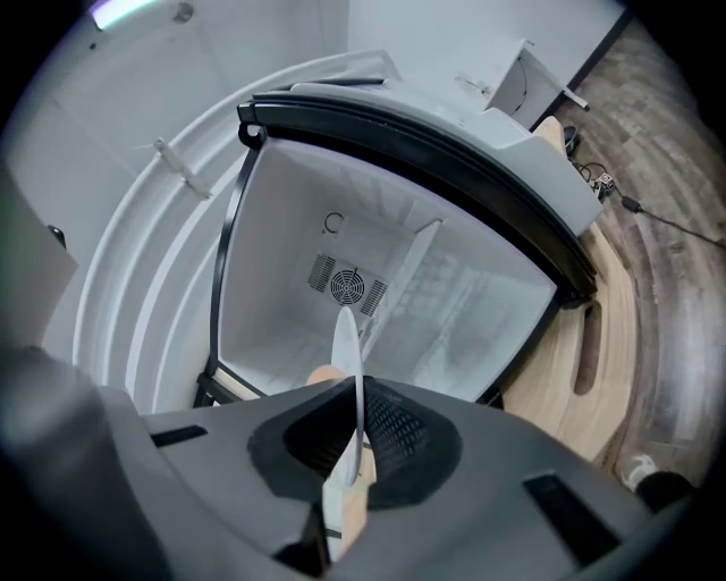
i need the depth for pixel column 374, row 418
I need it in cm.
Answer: 8.8cm
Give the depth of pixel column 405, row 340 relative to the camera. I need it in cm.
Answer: 41.5cm
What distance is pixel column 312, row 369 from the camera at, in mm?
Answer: 349mm
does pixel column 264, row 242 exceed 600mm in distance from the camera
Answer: Nope
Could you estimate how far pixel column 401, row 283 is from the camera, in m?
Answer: 0.244m
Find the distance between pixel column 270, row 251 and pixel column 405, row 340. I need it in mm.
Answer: 362mm
